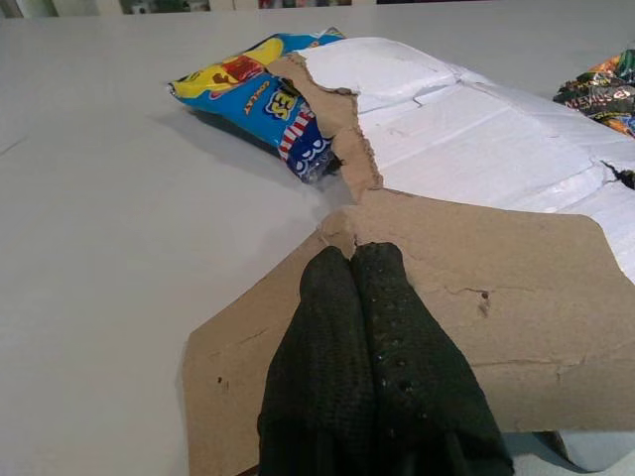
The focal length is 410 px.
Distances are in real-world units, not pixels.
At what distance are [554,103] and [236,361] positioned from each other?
224 millimetres

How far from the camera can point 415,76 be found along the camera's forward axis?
0.223 metres

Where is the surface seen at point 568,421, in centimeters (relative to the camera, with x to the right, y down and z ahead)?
(6.3, 4.6, 10.0)

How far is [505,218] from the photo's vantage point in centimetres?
13.8

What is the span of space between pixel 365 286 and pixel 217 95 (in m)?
0.210

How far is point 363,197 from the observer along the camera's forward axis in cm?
13.8

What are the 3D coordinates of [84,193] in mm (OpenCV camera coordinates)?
(-130, -26, 221)

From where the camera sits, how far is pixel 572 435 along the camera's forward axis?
10.9 cm

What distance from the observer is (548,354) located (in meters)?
0.101

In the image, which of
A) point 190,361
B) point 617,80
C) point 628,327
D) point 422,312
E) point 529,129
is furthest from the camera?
point 617,80

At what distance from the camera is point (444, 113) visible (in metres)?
0.208

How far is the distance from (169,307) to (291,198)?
8.5cm

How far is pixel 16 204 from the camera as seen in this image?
216mm

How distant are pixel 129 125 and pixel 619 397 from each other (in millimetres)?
310

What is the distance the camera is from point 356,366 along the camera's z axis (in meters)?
0.061

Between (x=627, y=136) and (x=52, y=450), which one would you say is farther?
(x=627, y=136)

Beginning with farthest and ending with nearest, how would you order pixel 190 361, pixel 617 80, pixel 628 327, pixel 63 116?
pixel 63 116 > pixel 617 80 > pixel 190 361 > pixel 628 327

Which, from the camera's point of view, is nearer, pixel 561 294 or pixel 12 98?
pixel 561 294

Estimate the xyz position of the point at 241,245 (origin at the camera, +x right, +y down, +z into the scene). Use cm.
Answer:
(-3.5, 0.2, 18.3)

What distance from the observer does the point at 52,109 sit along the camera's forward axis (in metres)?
0.319

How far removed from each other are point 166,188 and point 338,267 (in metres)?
0.163

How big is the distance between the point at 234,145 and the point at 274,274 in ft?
0.463

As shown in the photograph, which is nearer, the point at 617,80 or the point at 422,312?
the point at 422,312
